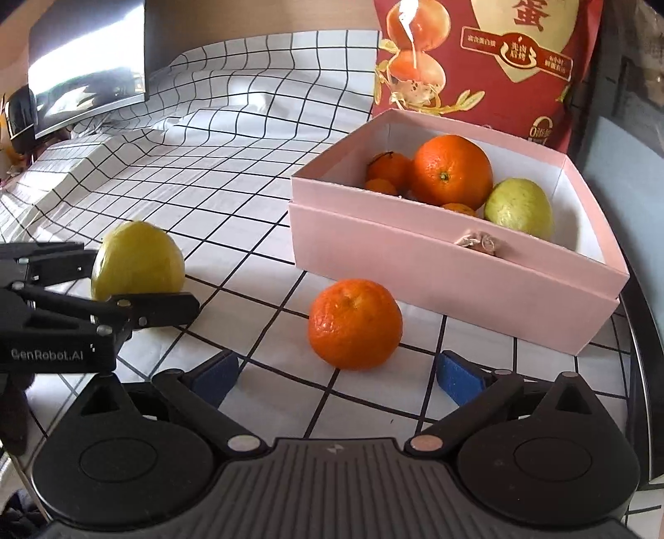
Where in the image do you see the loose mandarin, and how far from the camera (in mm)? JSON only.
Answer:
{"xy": [355, 324], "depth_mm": 133}

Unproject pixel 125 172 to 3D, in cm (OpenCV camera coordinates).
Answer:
(-31.6, -16.3, 37.0)

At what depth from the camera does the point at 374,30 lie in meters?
0.329

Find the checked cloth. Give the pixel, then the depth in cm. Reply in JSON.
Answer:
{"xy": [233, 166], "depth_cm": 34.1}

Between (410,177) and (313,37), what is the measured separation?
328 mm

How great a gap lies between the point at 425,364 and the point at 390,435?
0.044m

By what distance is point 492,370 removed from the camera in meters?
0.149

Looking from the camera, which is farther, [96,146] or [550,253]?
[96,146]

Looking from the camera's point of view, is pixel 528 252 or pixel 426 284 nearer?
pixel 528 252

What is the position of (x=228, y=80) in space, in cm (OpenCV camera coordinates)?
(-17.1, -32.2, 40.2)

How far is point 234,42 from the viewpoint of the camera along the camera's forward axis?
405mm

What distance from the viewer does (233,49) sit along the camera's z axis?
41.4 centimetres

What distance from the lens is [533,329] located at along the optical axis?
152mm

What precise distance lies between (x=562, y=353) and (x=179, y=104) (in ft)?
2.133

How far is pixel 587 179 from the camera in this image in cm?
24.7

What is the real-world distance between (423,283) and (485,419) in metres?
0.111

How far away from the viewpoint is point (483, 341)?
163 mm

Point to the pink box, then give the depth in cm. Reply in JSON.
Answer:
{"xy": [452, 265], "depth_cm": 15.1}

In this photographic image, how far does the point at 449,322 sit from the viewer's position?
0.569ft

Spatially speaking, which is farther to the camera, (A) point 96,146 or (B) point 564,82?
(A) point 96,146
